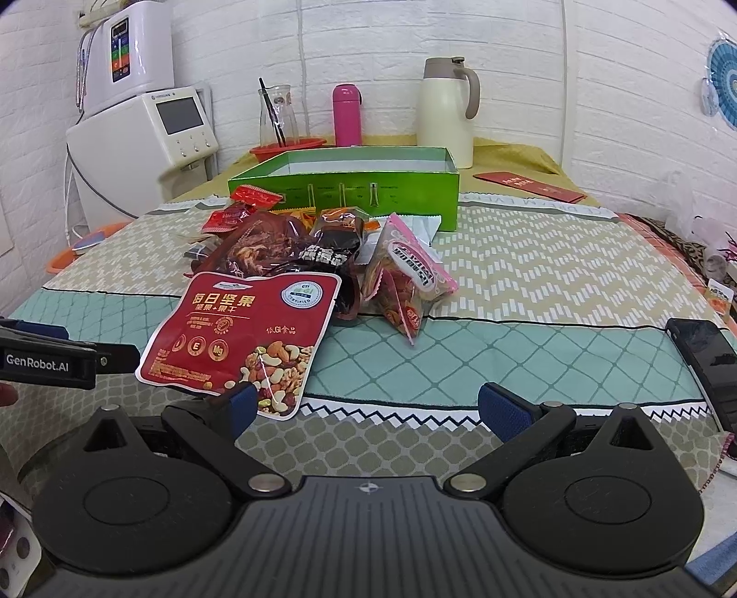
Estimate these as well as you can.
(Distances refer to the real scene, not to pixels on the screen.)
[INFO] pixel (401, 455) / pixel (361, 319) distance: 5 in.
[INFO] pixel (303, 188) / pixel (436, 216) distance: 6 in.
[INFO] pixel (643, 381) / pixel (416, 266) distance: 7 in.
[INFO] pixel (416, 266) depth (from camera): 9 in.
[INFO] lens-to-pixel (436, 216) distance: 15 in.
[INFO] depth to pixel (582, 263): 12 in.
